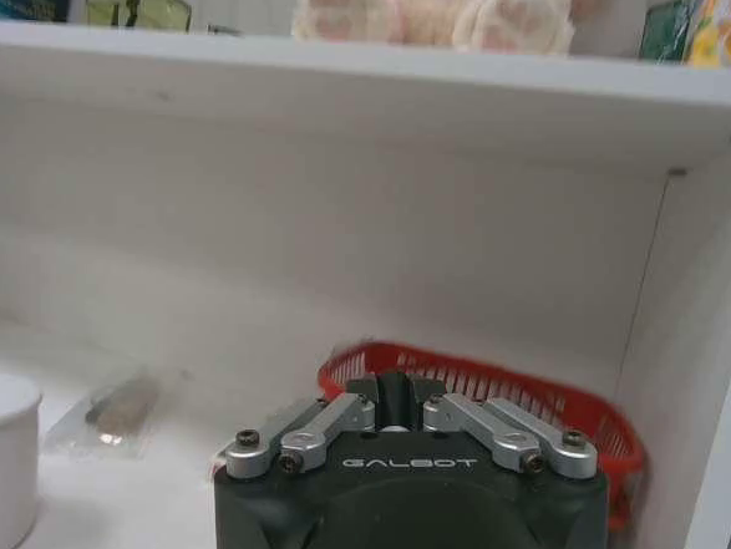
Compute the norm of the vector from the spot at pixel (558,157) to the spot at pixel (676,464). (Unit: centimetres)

The distance is about 26.6 cm.

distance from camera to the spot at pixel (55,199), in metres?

Roughly 0.696 m from the viewpoint.

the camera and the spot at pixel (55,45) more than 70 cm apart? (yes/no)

No.

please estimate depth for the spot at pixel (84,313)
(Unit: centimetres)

Roughly 68.9 cm.

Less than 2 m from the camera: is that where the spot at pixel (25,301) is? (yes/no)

Yes.

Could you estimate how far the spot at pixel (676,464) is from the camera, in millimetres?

288 mm or so.

